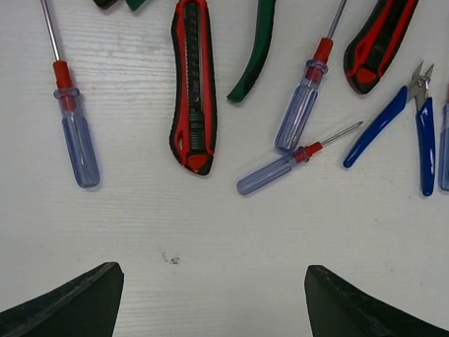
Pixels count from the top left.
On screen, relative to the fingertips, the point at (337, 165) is higher.
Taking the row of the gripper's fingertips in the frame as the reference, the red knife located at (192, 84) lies above it.
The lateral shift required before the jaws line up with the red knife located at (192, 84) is 2.5 centimetres left.
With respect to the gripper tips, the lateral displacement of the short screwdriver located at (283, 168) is 5.4 centimetres right.
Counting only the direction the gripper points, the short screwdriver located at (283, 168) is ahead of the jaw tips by 17.5 centimetres.
